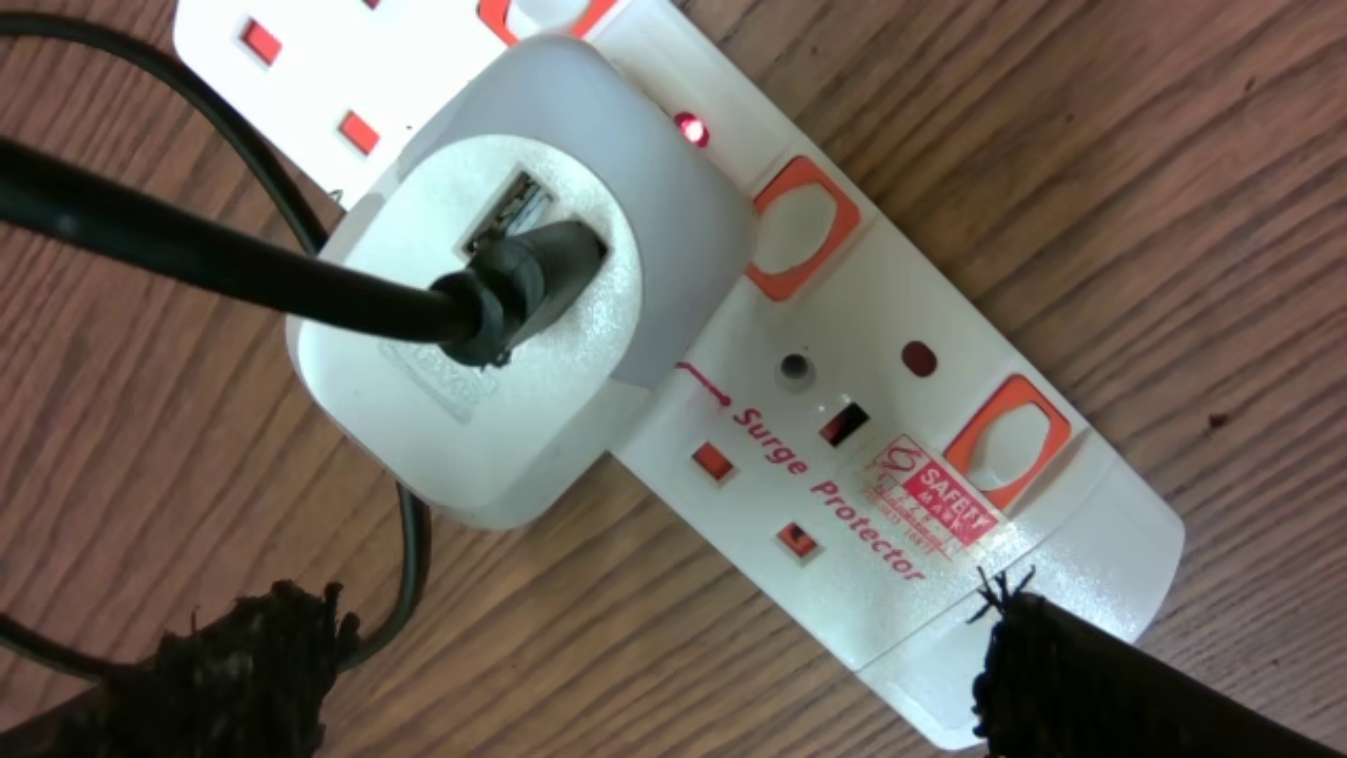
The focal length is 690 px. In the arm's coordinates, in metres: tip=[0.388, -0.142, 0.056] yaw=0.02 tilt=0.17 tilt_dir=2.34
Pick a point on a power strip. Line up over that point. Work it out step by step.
Power strip: pixel (863, 445)
Going straight down, the gripper lands at: (691, 500)
Gap right in the picture ≈ 0.031 m
Gap up in the picture ≈ 0.014 m
Picture right, in the arm's axes = (cos(yaw), sin(yaw)) = (cos(0.02), sin(0.02)) = (1.000, 0.020)
Picture up, in the arm's axes = (-sin(yaw), cos(yaw)) = (-0.020, 1.000)
Move = gap right × picture right + gap up × picture up = 0.031 × (1.000, 0.020) + 0.014 × (-0.020, 1.000) = (0.031, 0.015) m
Target = tip + move = (0.388, -0.142) + (0.031, 0.015) = (0.419, -0.127) m
Distance to move = √(0.031² + 0.015²) = 0.034 m
Lined up to begin with (within 0.02 m)? 0.034 ≥ 0.02, so no
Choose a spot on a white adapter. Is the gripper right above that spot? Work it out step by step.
White adapter: pixel (550, 146)
Going straight down, the gripper lands at: (691, 500)
Gap right in the picture ≈ -0.015 m
Gap up in the picture ≈ 0.063 m
Picture right, in the arm's axes = (cos(yaw), sin(yaw)) = (cos(0.02), sin(0.02)) = (1.000, 0.020)
Picture up, in the arm's axes = (-sin(yaw), cos(yaw)) = (-0.020, 1.000)
Move = gap right × picture right + gap up × picture up = -0.015 × (1.000, 0.020) + 0.063 × (-0.020, 1.000) = (-0.016, 0.063) m
Target = tip + move = (0.388, -0.142) + (-0.016, 0.063) = (0.372, -0.079) m
Distance to move = √((-0.016)² + 0.063²) = 0.065 m
Lined up (within 0.02 m)? 0.065 ≥ 0.02, so no
